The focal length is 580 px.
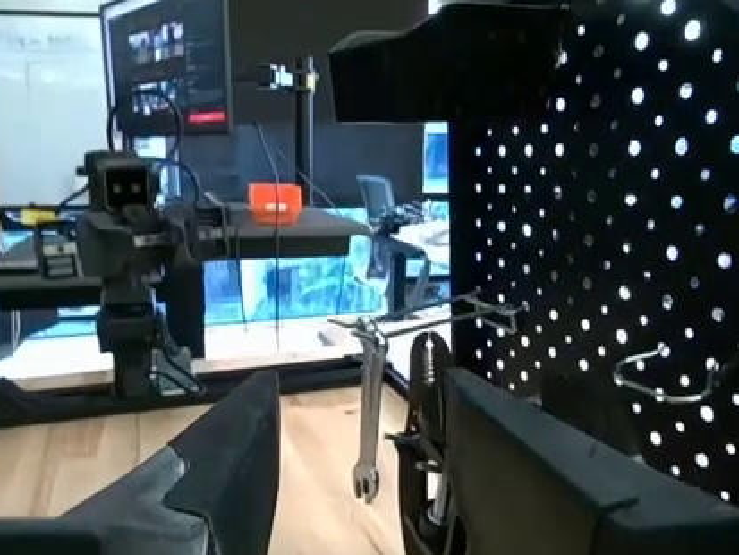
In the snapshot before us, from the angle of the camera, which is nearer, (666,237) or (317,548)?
(666,237)

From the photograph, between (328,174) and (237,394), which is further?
(328,174)

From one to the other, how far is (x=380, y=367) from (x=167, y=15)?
1123mm

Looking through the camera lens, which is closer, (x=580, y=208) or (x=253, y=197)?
(x=580, y=208)

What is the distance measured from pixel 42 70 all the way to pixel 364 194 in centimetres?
182.2

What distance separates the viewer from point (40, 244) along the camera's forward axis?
0.499 metres

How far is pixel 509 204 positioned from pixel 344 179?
10.464 ft

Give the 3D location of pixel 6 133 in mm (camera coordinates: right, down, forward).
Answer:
(-1617, -645, 2435)

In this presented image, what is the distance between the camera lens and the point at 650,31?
0.294 m

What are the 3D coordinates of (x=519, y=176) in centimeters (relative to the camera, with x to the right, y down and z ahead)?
(9.5, -6.5, 38.6)

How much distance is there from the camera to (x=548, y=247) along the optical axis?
37.2 cm

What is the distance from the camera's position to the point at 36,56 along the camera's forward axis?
2.468 metres

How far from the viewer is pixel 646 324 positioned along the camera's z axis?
31.8 cm

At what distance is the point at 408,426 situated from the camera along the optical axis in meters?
0.349

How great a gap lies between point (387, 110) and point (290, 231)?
2.842 feet

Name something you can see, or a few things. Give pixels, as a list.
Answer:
- silver wrench [365,410]

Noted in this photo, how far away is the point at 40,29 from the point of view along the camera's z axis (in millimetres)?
2465

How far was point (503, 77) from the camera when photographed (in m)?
0.319
